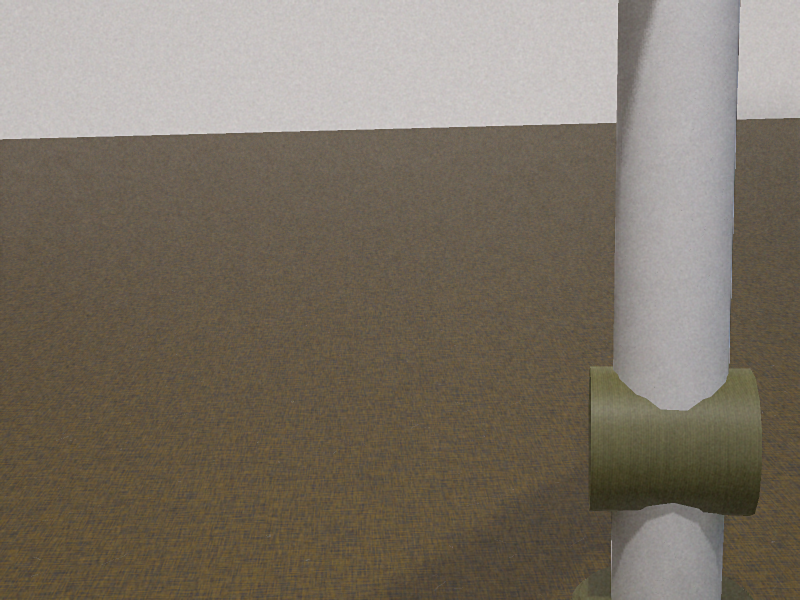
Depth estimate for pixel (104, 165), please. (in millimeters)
Approximately 3342 mm.
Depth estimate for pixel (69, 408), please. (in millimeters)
Approximately 1047 mm.
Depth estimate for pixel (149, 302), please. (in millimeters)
Approximately 1485 mm.
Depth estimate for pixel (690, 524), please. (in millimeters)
Approximately 553 mm.
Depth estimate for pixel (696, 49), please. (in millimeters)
Approximately 513 mm.
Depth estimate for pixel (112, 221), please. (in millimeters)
Approximately 2215 mm.
